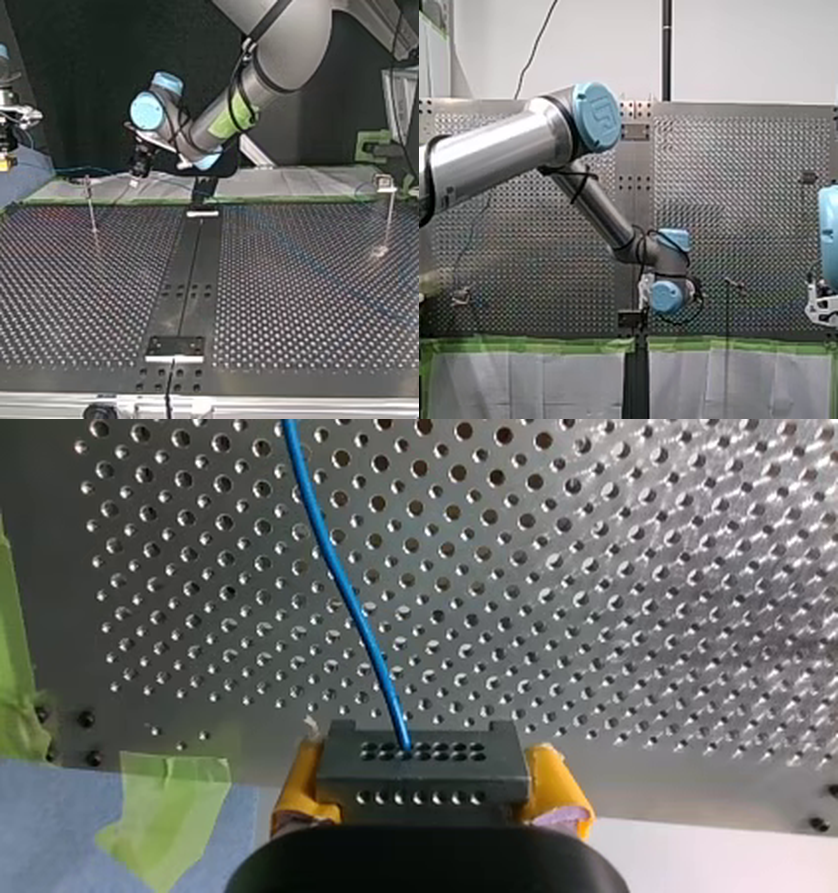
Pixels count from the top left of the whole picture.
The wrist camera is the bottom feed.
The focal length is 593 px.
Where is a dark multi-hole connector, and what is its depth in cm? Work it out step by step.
Position in the image: (421, 761)
Edge pixels: (317, 771), (527, 773)
Apparent size = √((527 − 317)² + (773 − 771)²) = 210 px
Actual size ≈ 4.2 cm
Distance from the camera = focal length × actual size ÷ apparent size = 593 × 4.2 ÷ 210 = 11.9 cm
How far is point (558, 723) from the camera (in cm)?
38.3
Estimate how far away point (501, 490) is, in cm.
31.2
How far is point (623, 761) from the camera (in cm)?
39.8
